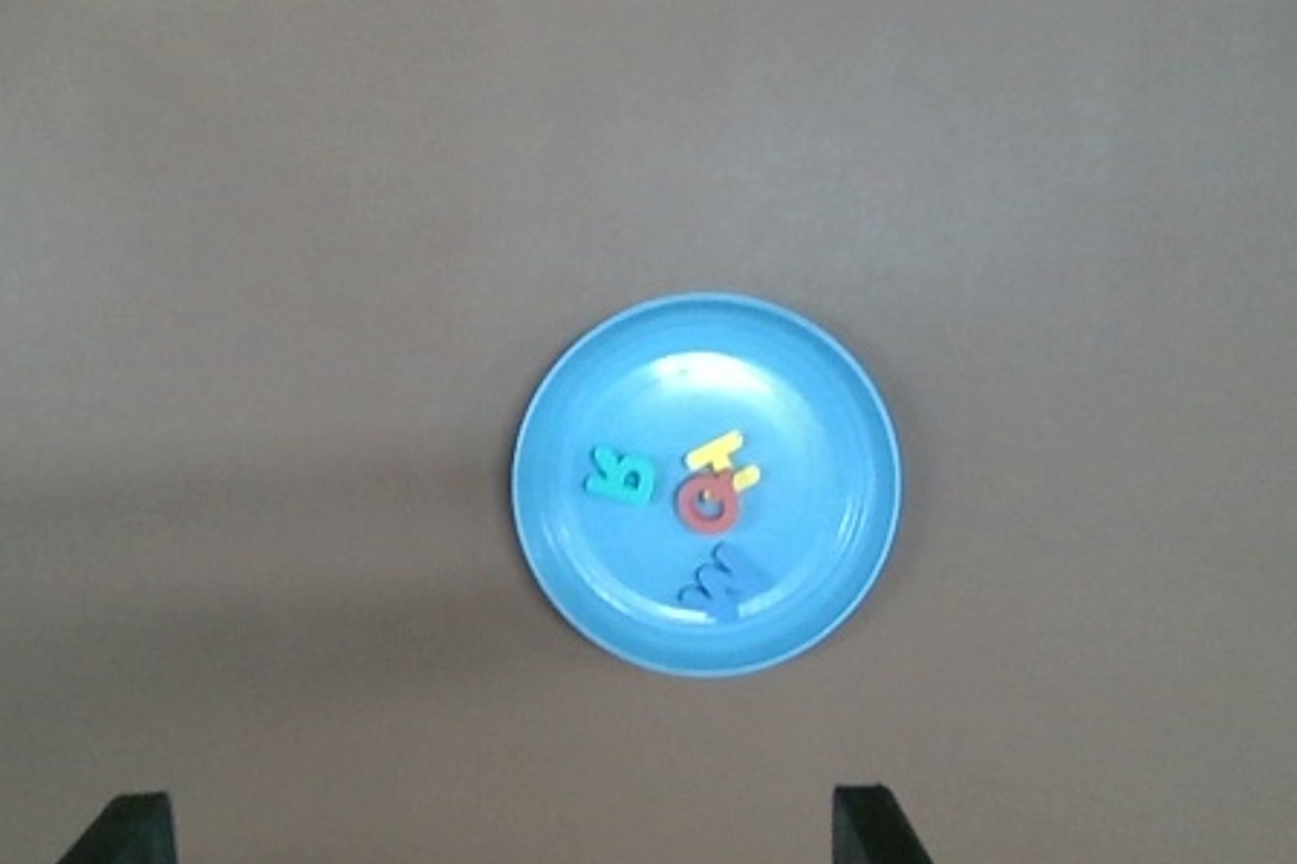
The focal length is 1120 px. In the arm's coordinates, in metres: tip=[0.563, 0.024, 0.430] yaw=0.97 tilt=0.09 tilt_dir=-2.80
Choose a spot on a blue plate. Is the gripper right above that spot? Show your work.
Blue plate: pixel (818, 564)
Spot straight below the gripper: (610, 459)
Error right in the image: about 0.109 m
Error up in the image: about -0.056 m
Image right, in the arm's axes = (cos(yaw), sin(yaw)) = (cos(0.97), sin(0.97)) = (0.565, 0.825)
Image up, in the arm's axes = (-sin(yaw), cos(yaw)) = (-0.825, 0.565)
Move = error right * image right + error up * image up = 0.109 * (0.565, 0.825) + (-0.056) * (-0.825, 0.565) = (0.108, 0.058) m
Goal = tip + move = (0.563, 0.024) + (0.108, 0.058) = (0.671, 0.082) m
Distance to move = sqrt(0.108^2 + 0.058^2) = 0.123 m
Lined up (within 0.02 m)? 0.123 >= 0.02, so no
